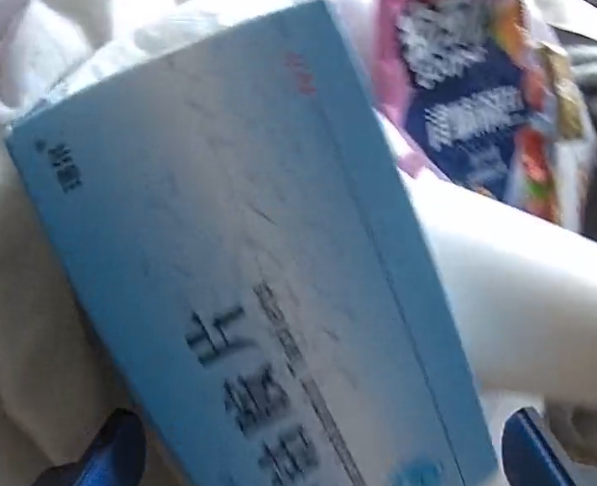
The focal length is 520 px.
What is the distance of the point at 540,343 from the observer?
0.455 feet

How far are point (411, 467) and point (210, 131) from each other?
3.49 inches

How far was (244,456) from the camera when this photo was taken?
0.099 m

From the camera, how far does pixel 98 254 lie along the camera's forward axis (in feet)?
0.294

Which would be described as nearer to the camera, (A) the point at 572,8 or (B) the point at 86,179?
(B) the point at 86,179

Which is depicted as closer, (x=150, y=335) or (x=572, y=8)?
(x=150, y=335)

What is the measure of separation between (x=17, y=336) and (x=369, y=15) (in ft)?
0.631

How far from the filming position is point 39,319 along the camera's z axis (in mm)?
113

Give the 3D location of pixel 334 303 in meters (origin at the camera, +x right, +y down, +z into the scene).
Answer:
(0.007, 0.012, 0.105)

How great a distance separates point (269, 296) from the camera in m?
0.101

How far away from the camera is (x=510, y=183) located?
10.46 inches

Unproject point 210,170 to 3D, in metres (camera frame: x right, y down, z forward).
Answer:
(-0.017, -0.014, 0.096)

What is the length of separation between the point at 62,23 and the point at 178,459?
0.113 meters

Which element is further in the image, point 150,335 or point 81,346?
point 81,346

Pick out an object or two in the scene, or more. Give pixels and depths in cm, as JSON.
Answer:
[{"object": "pale blue carton", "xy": [251, 291], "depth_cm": 9.9}]

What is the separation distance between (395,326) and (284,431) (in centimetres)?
3.3

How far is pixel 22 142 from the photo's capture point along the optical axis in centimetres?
8.3

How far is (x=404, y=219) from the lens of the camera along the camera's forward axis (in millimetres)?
111
